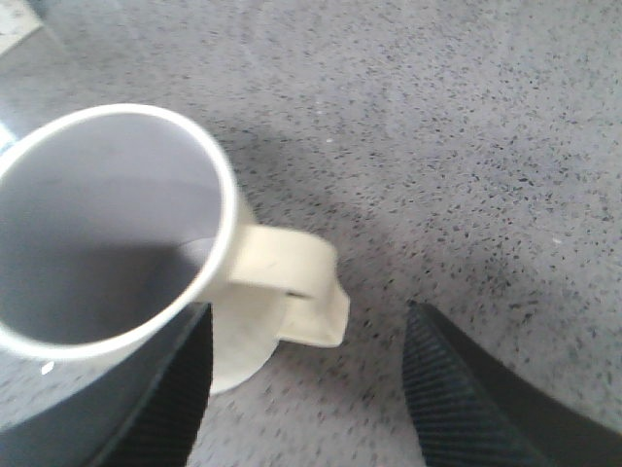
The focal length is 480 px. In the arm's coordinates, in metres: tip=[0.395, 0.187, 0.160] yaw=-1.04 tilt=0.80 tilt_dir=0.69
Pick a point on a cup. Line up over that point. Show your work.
Cup: pixel (128, 224)
Going straight down, the gripper lands at: (359, 391)
Error right in the picture ≈ -0.087 m
Error up in the picture ≈ 0.065 m
Picture right, in the arm's axes = (cos(yaw), sin(yaw)) = (cos(-1.04), sin(-1.04)) = (0.506, -0.862)
Picture up, in the arm's axes = (-sin(yaw), cos(yaw)) = (0.862, 0.506)
Move = error right · picture right + error up · picture up = -0.087 · (0.506, -0.862) + 0.065 · (0.862, 0.506) = (0.012, 0.108) m
New position = tip + move = (0.395, 0.187) + (0.012, 0.108) = (0.407, 0.295) m
Distance to move = √(0.012² + 0.108²) = 0.109 m
Lined up to begin with (within 0.02 m)? 0.109 ≥ 0.02, so no
